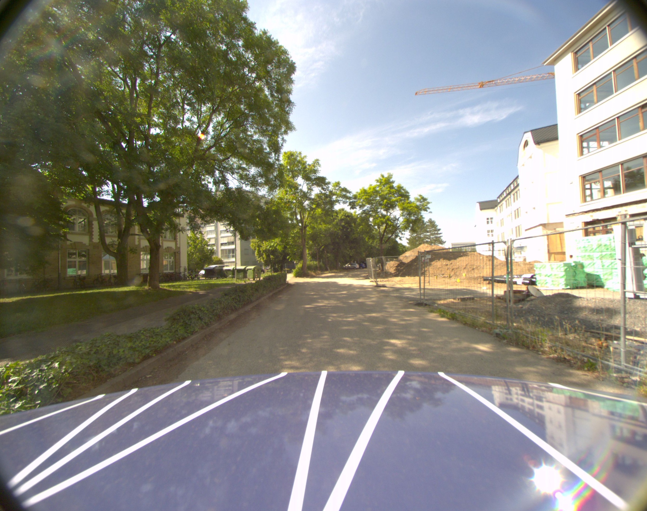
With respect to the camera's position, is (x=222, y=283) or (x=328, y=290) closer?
(x=328, y=290)

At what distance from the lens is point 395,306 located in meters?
9.13

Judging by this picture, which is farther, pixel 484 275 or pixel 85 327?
pixel 484 275

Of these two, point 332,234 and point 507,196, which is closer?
point 332,234

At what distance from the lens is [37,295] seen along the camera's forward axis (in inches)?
537

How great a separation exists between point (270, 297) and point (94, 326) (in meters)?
6.12

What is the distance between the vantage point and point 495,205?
69.8m

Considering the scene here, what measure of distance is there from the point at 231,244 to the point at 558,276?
184 ft

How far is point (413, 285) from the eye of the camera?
589 inches

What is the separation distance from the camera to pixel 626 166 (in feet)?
60.1

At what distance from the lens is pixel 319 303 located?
992cm

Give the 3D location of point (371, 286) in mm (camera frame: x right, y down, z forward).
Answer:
(3278, 2037, 16048)

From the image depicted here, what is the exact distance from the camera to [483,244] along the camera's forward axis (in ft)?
233

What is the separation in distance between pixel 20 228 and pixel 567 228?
37.0 metres

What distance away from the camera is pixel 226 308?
6.47m

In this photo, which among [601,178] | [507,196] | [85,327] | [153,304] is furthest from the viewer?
[507,196]

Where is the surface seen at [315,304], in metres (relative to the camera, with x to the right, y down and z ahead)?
(-0.40, 1.97, 9.64)

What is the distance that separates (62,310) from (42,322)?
8.36ft

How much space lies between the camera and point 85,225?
22272 millimetres

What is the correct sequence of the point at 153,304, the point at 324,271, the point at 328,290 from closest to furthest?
1. the point at 153,304
2. the point at 328,290
3. the point at 324,271

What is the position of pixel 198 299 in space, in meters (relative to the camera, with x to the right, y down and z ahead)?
(-5.76, 1.88, 10.38)

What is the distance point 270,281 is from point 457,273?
54.8ft

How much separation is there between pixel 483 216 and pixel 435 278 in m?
66.5
